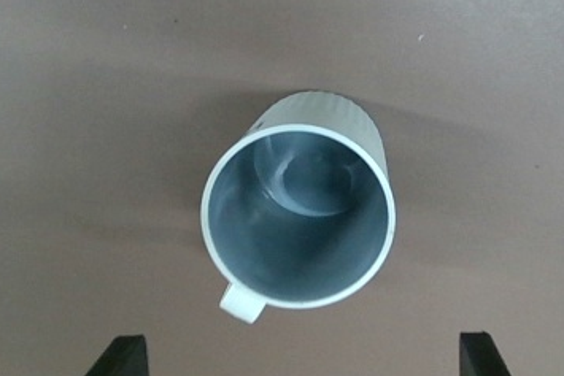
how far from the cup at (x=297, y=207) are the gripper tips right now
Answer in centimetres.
19.2 cm from the fingertips.
